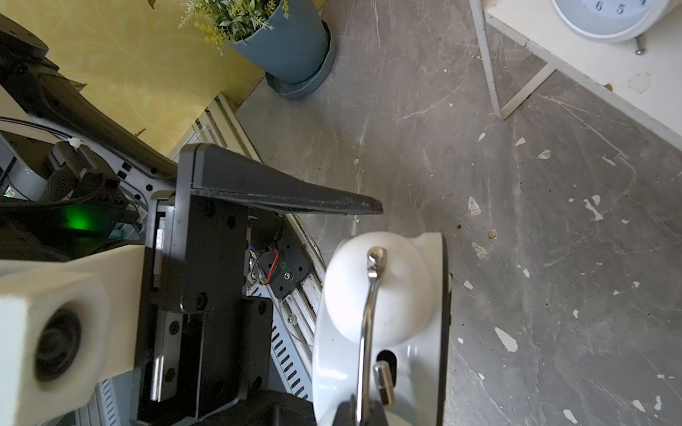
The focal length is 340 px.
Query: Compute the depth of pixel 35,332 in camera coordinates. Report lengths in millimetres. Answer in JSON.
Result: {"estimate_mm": 70}
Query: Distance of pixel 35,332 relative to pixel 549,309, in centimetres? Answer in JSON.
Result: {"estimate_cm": 37.8}
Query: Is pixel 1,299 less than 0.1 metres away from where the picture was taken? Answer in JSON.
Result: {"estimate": true}
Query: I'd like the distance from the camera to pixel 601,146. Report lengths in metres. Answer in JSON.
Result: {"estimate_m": 0.343}
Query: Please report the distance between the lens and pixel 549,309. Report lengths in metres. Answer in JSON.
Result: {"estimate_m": 0.328}
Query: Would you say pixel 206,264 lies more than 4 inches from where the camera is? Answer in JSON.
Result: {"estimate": true}
